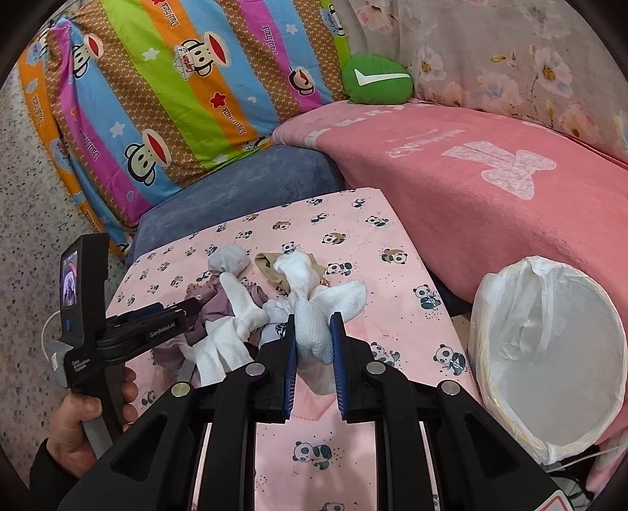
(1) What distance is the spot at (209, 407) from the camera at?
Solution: Approximately 63 millimeters.
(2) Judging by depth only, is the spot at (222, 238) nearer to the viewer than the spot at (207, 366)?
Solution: nope
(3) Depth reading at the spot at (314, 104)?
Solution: Its depth is about 963 millimeters.
